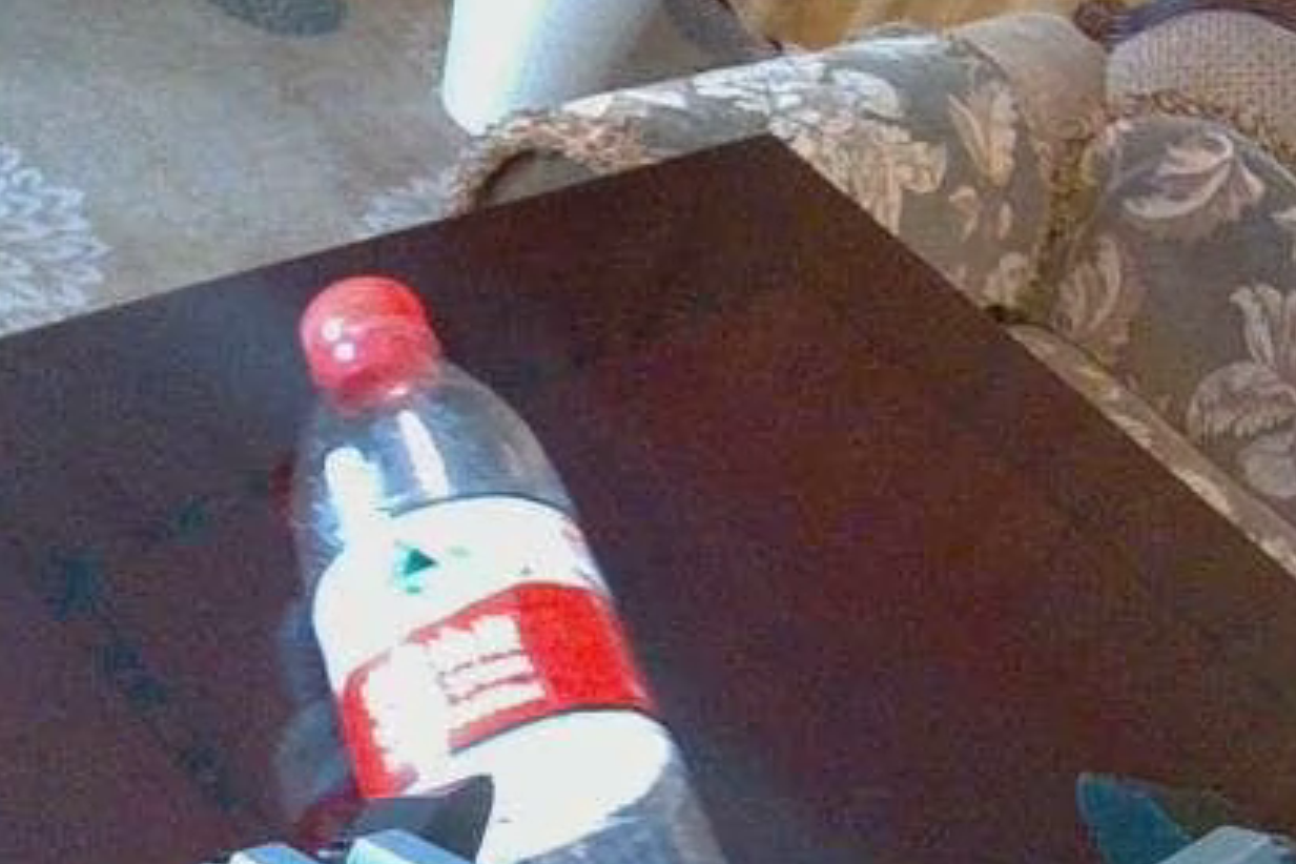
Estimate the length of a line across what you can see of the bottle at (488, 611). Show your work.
Real size ≈ 6.1 cm
Edge pixels: (329, 680), (595, 565)
Apparent size = sqrt((595 - 329)^2 + (680 - 565)^2) = 290 px
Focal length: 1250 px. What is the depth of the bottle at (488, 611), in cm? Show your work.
Depth = focal length * real size / apparent size = 1250 * 6.1 / 290 = 26.3 cm
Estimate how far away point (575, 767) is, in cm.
24.1
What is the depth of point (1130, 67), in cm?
150.5
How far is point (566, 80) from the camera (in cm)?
191.6
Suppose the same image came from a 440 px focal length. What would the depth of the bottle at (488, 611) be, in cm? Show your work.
Depth = focal length * real size / apparent size = 440 * 6.1 / 290 = 9.3 cm
